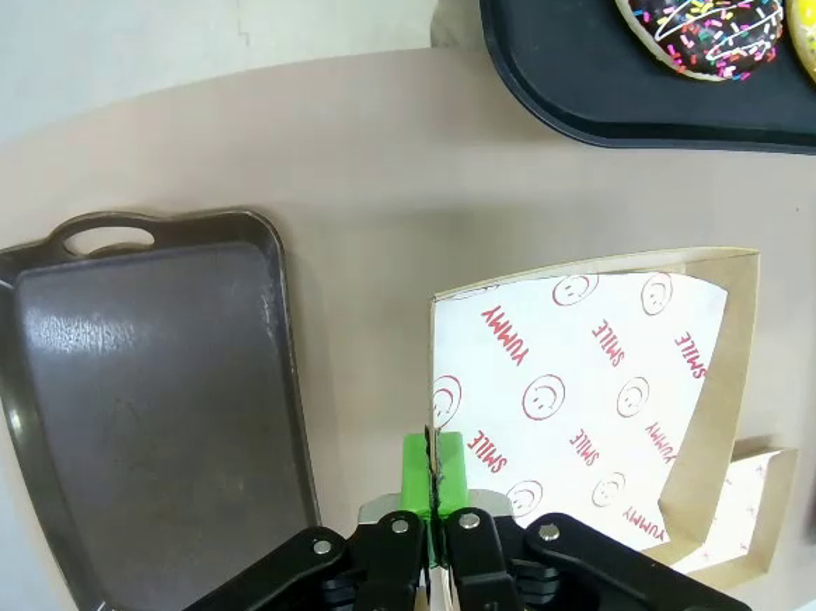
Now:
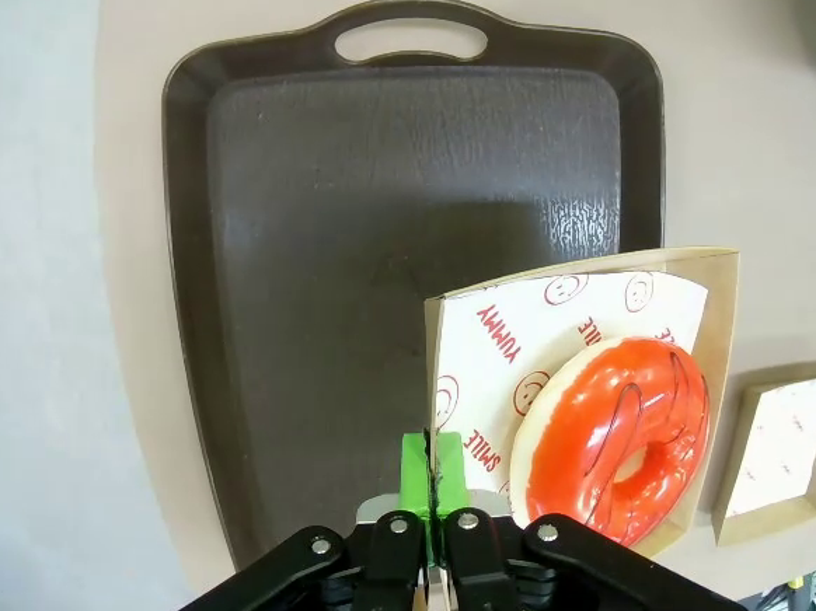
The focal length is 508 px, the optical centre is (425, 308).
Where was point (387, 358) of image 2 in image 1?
[134, 468]
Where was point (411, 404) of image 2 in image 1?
[156, 503]
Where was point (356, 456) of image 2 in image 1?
[133, 536]
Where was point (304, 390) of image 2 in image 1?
[93, 486]
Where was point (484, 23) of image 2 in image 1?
[140, 223]
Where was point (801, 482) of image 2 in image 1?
hidden
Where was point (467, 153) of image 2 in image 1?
[156, 321]
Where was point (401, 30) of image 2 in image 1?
[107, 227]
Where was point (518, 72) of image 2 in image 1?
[184, 251]
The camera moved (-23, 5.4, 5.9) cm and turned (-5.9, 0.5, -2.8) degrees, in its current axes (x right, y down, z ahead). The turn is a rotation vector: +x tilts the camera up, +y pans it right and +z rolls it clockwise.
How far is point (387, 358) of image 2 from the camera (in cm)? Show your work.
Same point in image 1: (134, 468)
Lens distortion: too large to triangulate
Depth ≈ 31.5 cm
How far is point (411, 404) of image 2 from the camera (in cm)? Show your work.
Same point in image 1: (156, 503)
Lens distortion: too large to triangulate
Depth ≈ 32.3 cm
